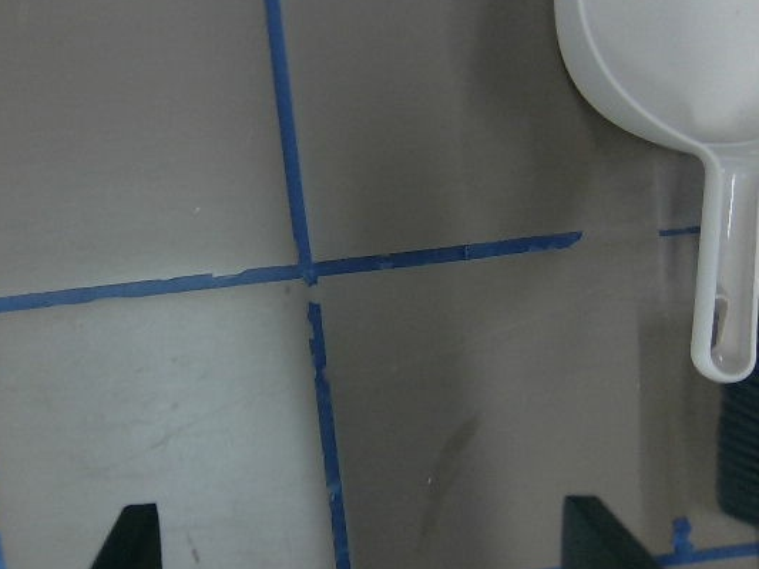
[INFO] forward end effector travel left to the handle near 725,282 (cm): 21.6
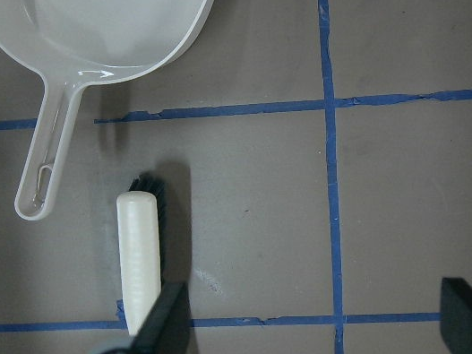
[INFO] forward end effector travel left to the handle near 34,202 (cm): 21.1
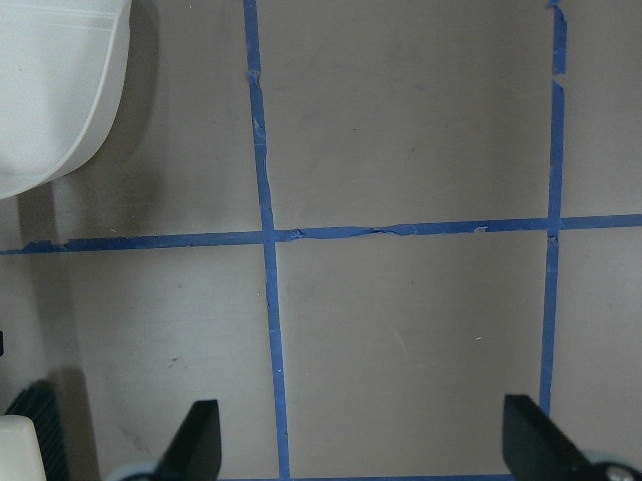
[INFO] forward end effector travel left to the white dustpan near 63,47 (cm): 23.3
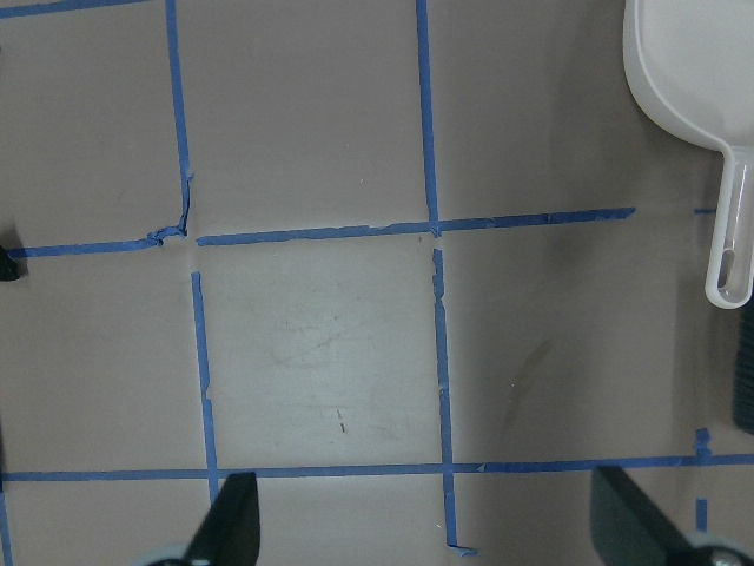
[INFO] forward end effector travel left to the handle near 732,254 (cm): 27.7
